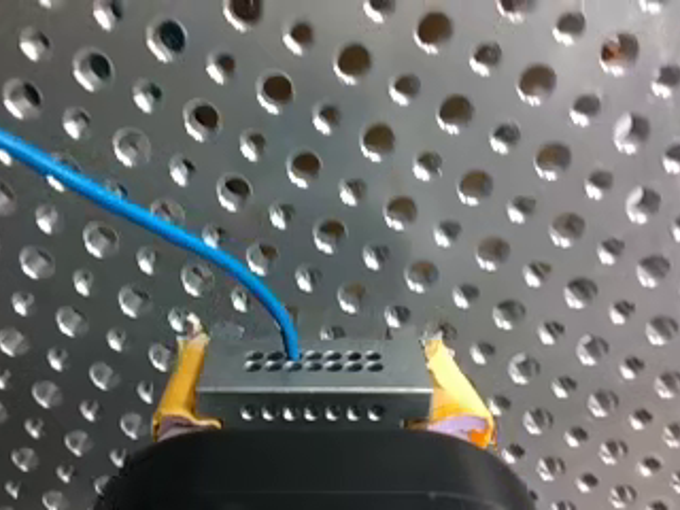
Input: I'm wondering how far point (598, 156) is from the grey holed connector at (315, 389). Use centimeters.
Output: 10.6
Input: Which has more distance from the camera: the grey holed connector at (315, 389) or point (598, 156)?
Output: point (598, 156)
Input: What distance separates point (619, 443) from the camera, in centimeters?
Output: 21.3
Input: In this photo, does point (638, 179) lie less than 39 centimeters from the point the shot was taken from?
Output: Yes.
